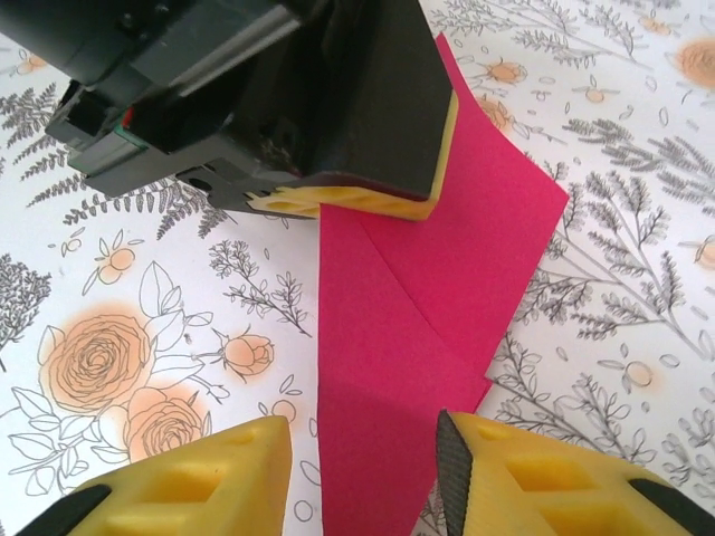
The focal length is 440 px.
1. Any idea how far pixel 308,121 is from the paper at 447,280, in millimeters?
96 millimeters
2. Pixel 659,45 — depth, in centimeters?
25 centimeters
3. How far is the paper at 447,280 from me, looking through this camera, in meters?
0.17 meters
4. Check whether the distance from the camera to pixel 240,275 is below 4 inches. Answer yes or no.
No
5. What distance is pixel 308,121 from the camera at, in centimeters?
9 centimeters
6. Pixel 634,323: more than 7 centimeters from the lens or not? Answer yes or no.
Yes
